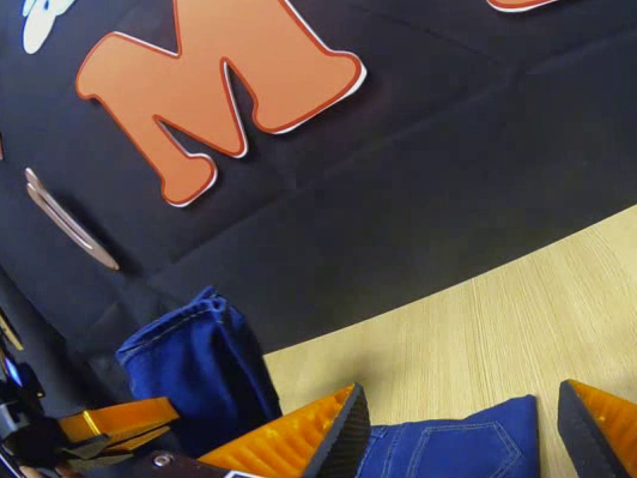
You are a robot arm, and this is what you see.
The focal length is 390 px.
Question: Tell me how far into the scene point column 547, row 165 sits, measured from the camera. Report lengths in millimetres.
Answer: 418 mm from the camera.

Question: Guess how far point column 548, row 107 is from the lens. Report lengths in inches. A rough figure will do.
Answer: Depth: 14 in.

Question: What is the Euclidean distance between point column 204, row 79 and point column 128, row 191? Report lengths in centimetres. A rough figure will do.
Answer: About 26 cm, straight-line.

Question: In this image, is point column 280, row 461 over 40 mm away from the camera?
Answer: yep

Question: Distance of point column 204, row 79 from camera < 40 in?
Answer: yep

